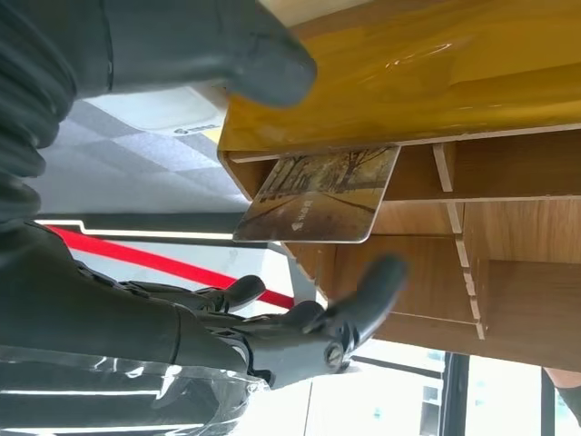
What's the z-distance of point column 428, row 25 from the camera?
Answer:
131 millimeters or so.
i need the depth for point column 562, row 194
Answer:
It's roughly 129 millimeters from the lens.
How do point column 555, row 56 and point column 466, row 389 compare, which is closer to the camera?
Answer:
Closer: point column 555, row 56
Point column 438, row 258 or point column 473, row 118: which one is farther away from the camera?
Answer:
It would be point column 438, row 258.
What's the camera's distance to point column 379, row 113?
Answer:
Estimated at 143 millimeters.
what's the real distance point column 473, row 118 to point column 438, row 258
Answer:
Best guess: 130 millimeters.
